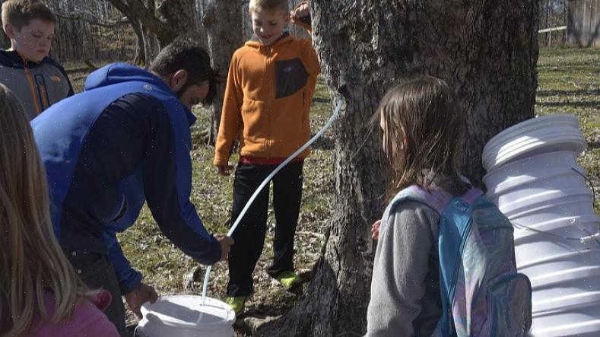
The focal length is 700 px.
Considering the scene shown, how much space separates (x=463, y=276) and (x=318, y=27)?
162 cm

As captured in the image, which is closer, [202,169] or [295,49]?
[295,49]

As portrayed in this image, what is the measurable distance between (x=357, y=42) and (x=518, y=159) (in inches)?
38.2

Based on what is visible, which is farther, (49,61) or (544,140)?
(49,61)

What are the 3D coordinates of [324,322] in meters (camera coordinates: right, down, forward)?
(0.12, 0.77, 3.49)

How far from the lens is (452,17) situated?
9.25 ft

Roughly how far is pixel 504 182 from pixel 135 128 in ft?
4.34

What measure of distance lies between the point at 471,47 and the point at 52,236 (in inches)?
75.7

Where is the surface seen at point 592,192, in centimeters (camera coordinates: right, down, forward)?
(108, 9, 259)

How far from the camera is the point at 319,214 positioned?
6.04 meters

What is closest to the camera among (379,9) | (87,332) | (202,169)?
(87,332)

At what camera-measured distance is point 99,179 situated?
2502 mm

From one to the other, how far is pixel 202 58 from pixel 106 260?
0.90 metres

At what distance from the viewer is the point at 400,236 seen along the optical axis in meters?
2.04

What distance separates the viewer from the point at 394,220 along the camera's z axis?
81.0 inches

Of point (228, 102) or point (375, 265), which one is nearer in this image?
point (375, 265)

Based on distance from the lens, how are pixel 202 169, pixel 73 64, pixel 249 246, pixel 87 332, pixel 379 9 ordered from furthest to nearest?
pixel 73 64 → pixel 202 169 → pixel 249 246 → pixel 379 9 → pixel 87 332

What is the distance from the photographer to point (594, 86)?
43.3ft

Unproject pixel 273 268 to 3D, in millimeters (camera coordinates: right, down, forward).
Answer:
(-170, 637, 4477)

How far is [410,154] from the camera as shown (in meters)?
2.13

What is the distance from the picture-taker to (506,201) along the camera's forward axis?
95.4 inches

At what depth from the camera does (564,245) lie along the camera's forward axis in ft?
7.74

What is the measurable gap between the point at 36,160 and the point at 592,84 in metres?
13.5
